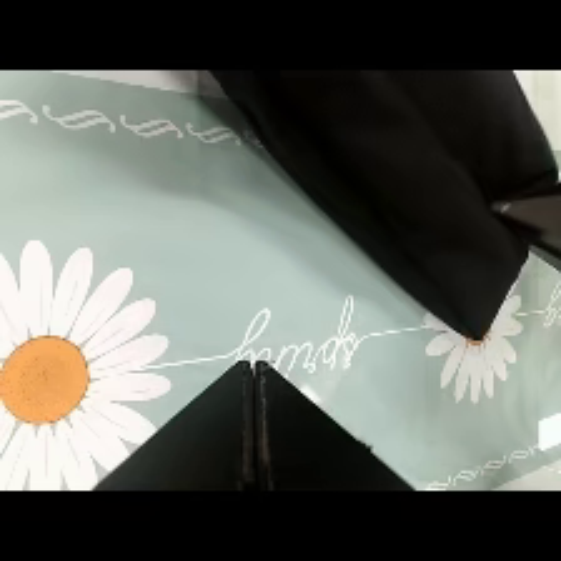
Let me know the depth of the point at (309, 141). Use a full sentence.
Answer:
From the look of it, the point at (309, 141) is 30.8cm from the camera.
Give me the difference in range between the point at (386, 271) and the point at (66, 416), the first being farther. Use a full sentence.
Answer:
The camera's distance to the point at (386, 271) is greater than its distance to the point at (66, 416) by 11.9cm.
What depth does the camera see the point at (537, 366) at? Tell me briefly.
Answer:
The depth of the point at (537, 366) is 48.6cm.
